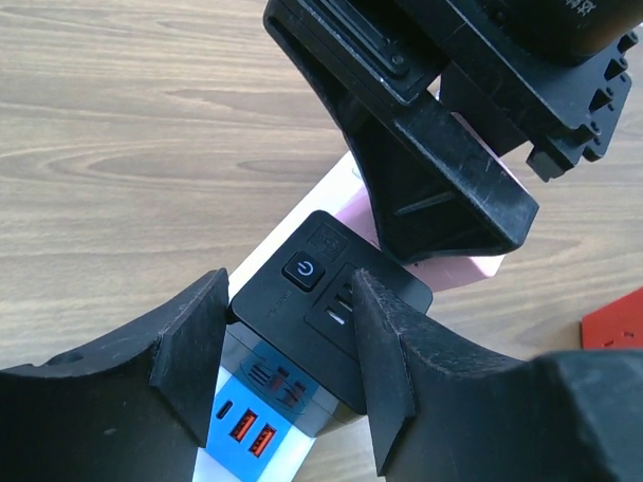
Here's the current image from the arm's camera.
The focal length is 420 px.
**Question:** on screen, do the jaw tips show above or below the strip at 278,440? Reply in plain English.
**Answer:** The jaw tips appear above the strip at 278,440 in the picture.

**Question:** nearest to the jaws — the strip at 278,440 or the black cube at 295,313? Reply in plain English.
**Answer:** Between the strip at 278,440 and the black cube at 295,313, the closer to the fingers is the black cube.

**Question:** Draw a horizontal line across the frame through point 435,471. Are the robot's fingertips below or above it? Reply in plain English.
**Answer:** In the frame, the robot's fingertips are above point 435,471.

